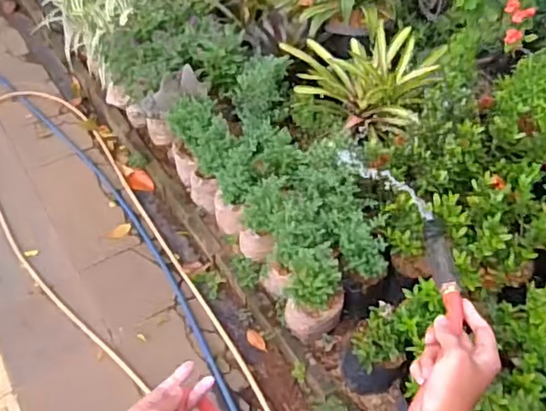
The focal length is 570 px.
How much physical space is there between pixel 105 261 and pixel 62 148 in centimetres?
61.1

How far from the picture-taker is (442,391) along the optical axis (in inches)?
19.79

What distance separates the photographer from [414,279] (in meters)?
1.552

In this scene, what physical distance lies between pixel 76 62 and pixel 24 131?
39.1 centimetres

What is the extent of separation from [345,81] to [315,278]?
809 mm

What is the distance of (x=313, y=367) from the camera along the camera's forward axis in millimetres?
1540

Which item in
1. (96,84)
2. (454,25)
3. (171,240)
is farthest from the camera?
(96,84)

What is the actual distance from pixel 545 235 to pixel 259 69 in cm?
107.3

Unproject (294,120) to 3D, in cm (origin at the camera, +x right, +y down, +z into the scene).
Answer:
(7.4, -29.2, 194.1)

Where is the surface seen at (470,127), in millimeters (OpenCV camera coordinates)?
(572, -225, 1641)

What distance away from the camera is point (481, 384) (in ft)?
1.643

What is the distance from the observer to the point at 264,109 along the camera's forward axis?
6.321 ft

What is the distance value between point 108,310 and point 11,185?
68.3 cm

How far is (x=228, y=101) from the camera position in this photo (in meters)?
2.062

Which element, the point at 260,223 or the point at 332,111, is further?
the point at 332,111

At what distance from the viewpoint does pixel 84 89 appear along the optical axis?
244.8cm

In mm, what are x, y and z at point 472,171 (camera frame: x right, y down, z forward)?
(581, -100, 1646)

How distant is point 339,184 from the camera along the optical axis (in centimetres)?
160.3

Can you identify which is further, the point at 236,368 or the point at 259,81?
the point at 259,81

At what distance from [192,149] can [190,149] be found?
19 mm

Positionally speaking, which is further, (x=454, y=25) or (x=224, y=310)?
(x=454, y=25)

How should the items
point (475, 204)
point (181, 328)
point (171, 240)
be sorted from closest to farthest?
1. point (475, 204)
2. point (181, 328)
3. point (171, 240)

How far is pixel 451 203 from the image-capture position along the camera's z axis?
4.831 feet
